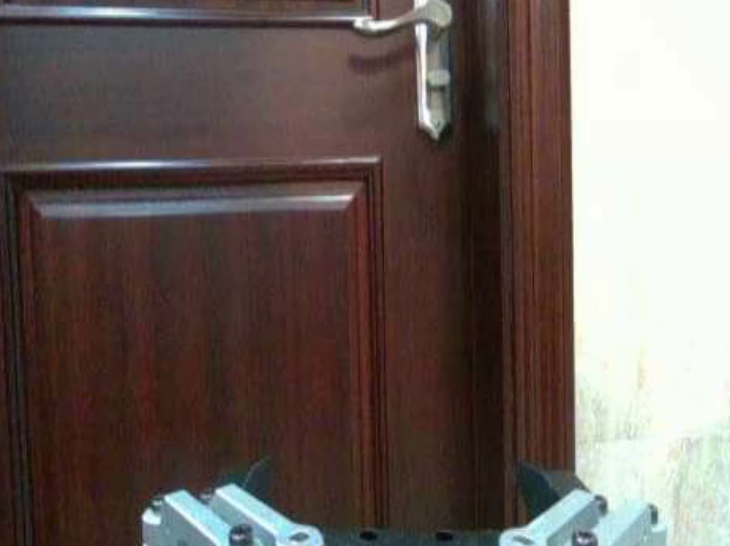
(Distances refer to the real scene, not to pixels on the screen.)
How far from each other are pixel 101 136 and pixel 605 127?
0.570m

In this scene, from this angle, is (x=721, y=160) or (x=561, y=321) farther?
(x=721, y=160)

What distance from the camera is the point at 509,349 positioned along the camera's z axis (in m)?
0.560

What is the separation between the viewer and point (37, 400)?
1.942ft

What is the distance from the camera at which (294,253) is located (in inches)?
24.71

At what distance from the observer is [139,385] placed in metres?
0.606

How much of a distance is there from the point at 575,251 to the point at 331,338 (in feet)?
0.960

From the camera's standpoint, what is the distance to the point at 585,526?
0.142 metres

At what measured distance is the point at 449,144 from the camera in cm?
64.8

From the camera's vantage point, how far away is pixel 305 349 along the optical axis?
0.630 metres

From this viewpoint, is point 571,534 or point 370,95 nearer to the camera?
point 571,534

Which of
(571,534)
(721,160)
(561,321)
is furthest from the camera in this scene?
(721,160)

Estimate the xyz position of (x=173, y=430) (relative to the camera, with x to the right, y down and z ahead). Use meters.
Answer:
(-0.228, 0.141, 0.611)

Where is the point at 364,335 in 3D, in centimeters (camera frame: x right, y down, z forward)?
(0.0, 5.8, 63.8)

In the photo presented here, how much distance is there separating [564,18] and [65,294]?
1.966 feet

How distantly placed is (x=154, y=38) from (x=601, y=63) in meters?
0.507

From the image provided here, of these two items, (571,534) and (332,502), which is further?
(332,502)

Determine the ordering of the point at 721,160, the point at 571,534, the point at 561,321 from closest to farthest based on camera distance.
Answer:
the point at 571,534, the point at 561,321, the point at 721,160

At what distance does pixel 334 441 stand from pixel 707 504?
440 mm

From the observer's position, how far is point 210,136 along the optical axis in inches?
24.21

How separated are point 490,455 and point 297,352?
247 mm

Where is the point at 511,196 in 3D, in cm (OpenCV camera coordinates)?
(15.9, -6.2, 55.7)

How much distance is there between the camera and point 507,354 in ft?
1.842
